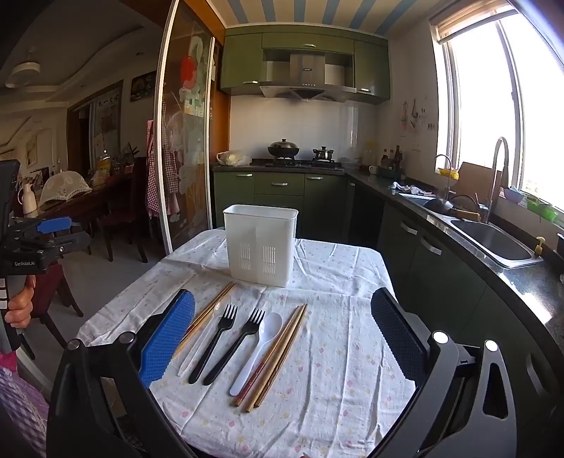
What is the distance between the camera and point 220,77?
It's roughly 175.7 cm from the lens.
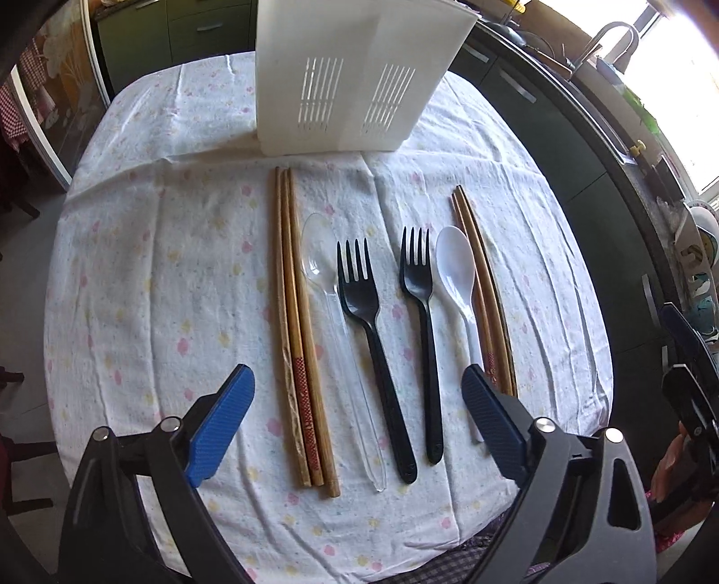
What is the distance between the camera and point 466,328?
It's roughly 19.9 cm from the lens.
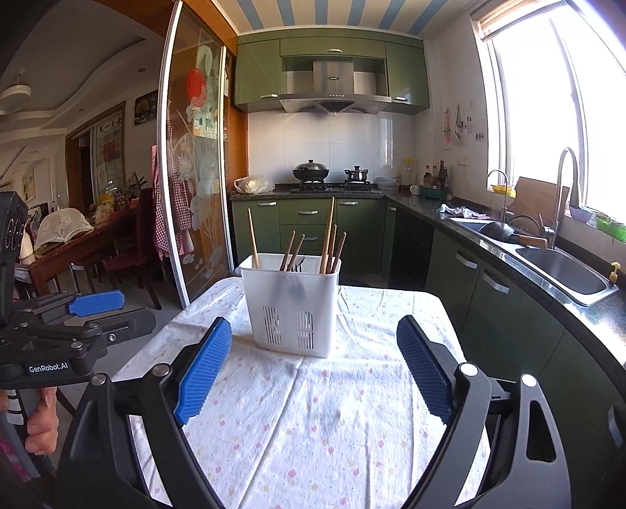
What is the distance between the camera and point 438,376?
It's roughly 7.3 cm from the lens.
